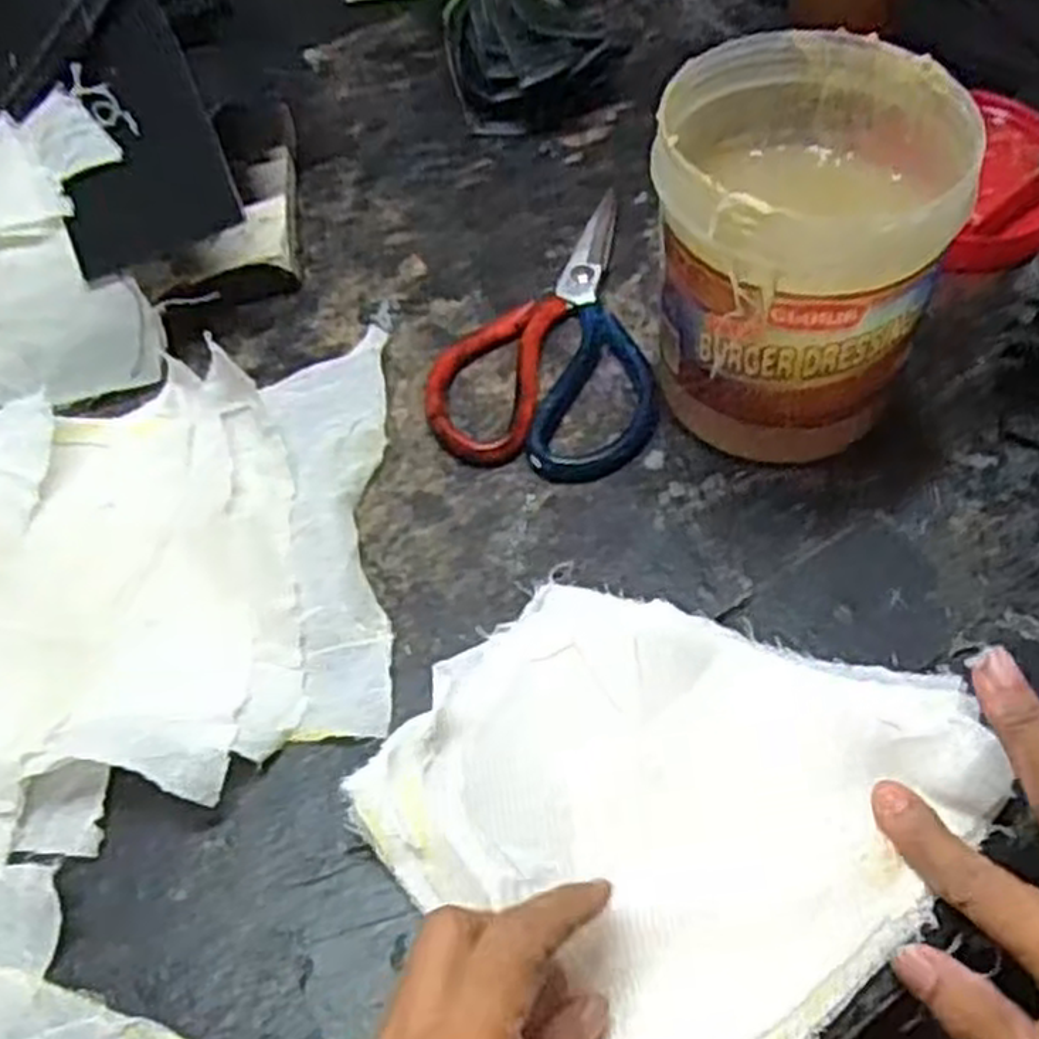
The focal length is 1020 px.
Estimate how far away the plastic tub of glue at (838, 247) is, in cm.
43.2
